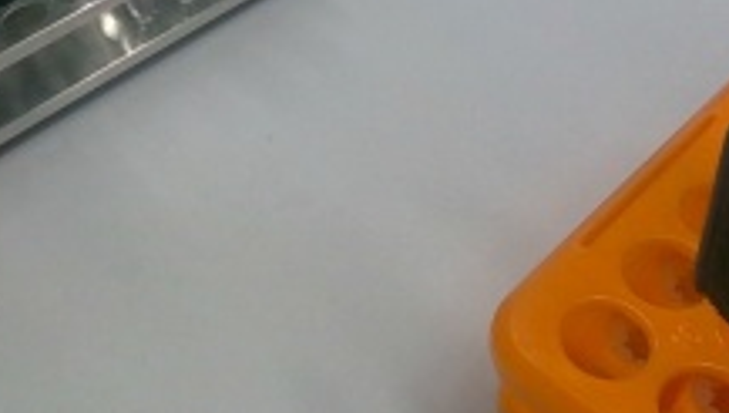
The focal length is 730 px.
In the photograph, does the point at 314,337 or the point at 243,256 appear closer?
the point at 314,337

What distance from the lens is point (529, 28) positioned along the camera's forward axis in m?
0.303

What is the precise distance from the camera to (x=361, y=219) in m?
0.248

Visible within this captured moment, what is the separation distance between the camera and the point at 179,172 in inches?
10.59

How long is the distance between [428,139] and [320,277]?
0.068 metres

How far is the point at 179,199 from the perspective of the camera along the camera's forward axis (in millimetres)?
261

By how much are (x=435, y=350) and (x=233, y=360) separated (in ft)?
0.194

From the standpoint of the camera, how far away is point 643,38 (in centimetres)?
29.2

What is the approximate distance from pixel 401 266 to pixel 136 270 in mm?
89

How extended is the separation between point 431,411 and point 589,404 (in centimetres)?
6.1

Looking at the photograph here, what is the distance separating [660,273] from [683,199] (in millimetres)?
21

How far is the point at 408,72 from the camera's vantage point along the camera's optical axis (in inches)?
11.55

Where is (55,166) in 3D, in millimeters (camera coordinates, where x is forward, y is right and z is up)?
(278, -123, 16)

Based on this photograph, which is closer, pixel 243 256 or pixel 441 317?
pixel 441 317

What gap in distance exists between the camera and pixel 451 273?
232 mm

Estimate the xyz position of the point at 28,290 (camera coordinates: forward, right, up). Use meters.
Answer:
(0.241, -0.115, -0.029)

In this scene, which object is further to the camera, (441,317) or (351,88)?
(351,88)

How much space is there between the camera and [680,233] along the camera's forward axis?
17.6 cm

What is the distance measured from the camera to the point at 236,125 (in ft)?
0.929

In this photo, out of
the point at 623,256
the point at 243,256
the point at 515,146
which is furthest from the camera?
the point at 515,146

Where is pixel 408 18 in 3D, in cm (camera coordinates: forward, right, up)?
(31.6, 1.8, 8.2)

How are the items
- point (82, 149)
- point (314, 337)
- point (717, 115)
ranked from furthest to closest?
1. point (82, 149)
2. point (314, 337)
3. point (717, 115)

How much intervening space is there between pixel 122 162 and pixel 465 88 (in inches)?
5.33
